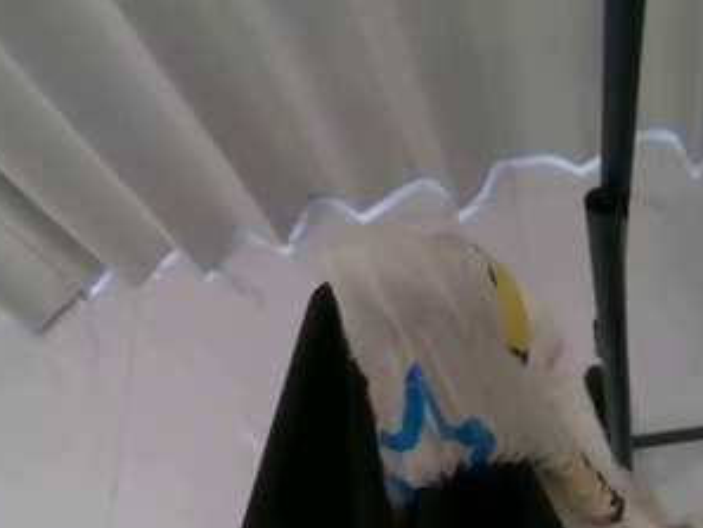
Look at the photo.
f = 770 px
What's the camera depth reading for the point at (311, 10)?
About 3.8 feet

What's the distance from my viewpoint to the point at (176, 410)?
About 4.7 feet

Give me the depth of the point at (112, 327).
About 5.1 feet

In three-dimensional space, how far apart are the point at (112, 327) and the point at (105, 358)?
About 0.2 feet

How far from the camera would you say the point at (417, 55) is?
About 4.0 feet

